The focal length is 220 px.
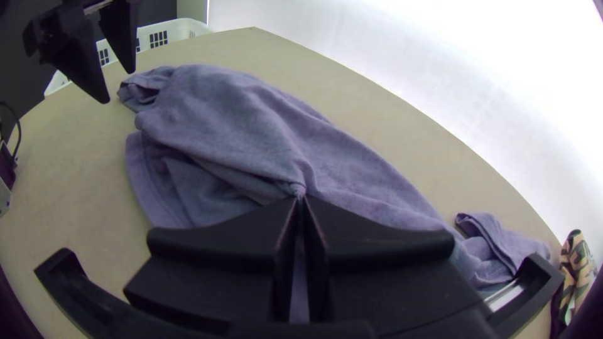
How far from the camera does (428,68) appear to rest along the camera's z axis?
0.340 m

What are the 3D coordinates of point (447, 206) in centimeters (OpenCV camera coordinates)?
(15.9, 6.8, 19.0)

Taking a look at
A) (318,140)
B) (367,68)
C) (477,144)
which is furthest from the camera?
(367,68)

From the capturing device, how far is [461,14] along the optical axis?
0.246m

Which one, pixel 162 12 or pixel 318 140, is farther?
pixel 162 12

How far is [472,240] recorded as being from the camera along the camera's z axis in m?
0.144

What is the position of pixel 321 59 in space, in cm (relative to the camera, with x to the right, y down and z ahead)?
(3.9, -17.3, 41.9)

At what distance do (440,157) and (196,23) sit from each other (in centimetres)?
80.7

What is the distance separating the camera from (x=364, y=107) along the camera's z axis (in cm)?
30.5

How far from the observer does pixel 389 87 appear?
0.414 metres

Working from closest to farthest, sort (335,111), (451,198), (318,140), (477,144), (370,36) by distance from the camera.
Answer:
(318,140)
(451,198)
(335,111)
(477,144)
(370,36)

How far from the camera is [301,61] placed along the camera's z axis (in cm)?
39.6

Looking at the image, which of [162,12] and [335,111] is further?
[162,12]

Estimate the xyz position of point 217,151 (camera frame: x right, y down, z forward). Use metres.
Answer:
(-0.055, 0.005, 0.133)

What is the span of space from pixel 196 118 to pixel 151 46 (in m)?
0.822

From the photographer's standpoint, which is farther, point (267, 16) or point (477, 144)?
point (267, 16)

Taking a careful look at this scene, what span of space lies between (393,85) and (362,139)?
0.751 feet

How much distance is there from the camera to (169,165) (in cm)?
14.8

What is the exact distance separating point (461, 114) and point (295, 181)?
38.1 cm

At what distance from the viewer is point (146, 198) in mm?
136

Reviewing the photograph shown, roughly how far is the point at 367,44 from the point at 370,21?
0.172 ft

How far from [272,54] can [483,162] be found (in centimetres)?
44.2

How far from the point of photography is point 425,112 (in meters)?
0.378
